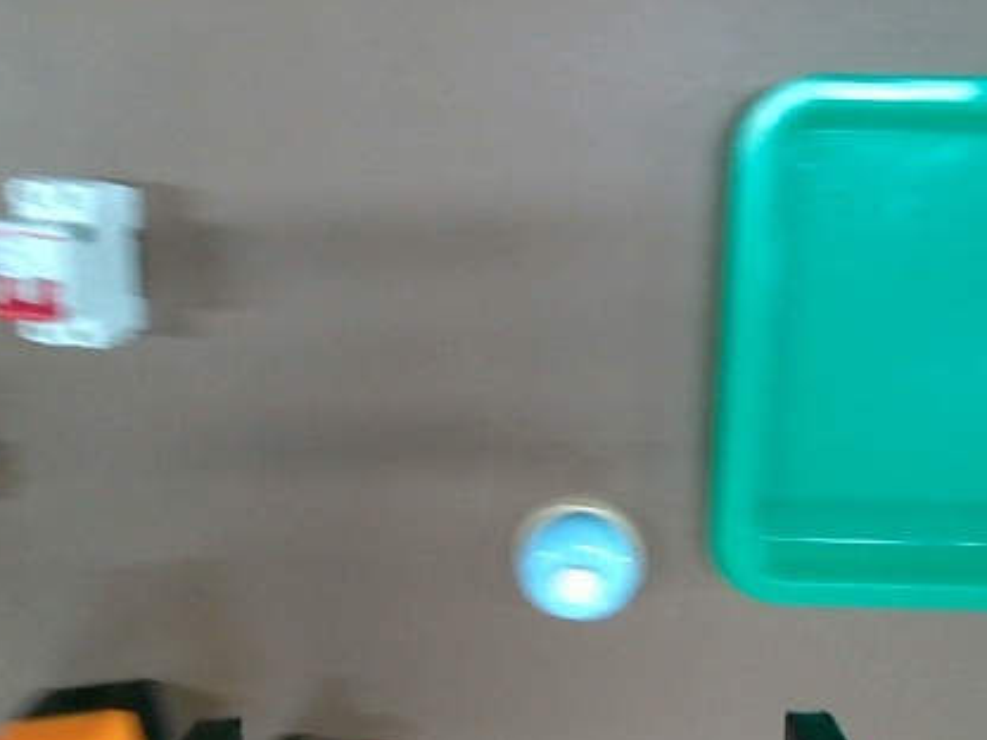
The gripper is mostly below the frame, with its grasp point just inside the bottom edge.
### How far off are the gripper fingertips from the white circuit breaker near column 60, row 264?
35.8 centimeters

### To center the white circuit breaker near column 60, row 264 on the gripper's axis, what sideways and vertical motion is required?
left: 22.1 centimeters / up: 9.1 centimeters

